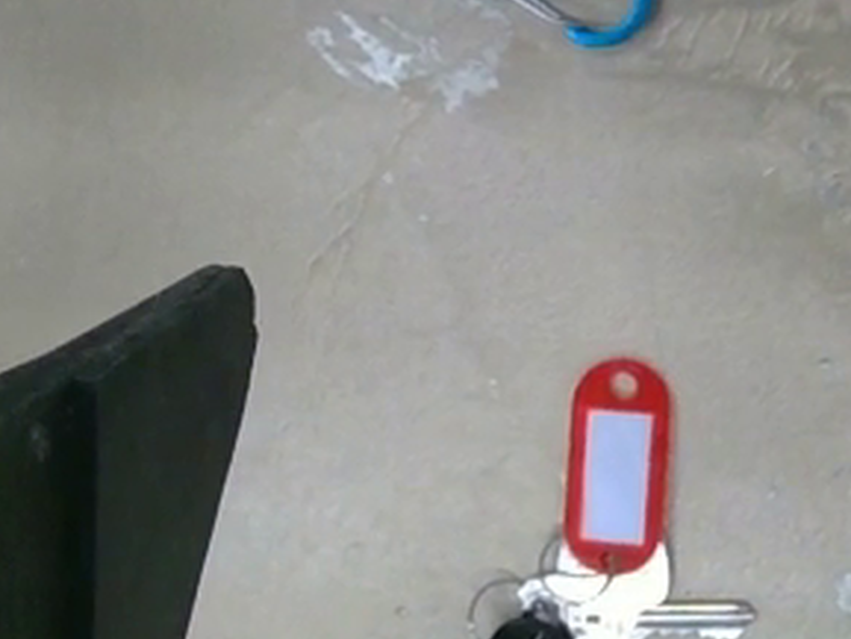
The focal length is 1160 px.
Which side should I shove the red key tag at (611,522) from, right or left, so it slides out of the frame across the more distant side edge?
Right
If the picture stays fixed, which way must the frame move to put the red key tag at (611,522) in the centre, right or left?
Right
